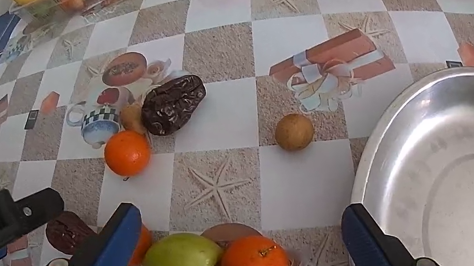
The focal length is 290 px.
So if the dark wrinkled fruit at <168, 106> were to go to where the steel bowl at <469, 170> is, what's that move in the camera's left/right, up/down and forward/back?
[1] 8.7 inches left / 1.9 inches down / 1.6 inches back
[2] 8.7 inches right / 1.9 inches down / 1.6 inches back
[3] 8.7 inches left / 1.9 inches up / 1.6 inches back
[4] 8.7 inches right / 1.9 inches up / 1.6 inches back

[2] 8.7 inches right / 1.9 inches down / 1.6 inches back

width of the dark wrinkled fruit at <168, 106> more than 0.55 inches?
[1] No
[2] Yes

[2] Yes

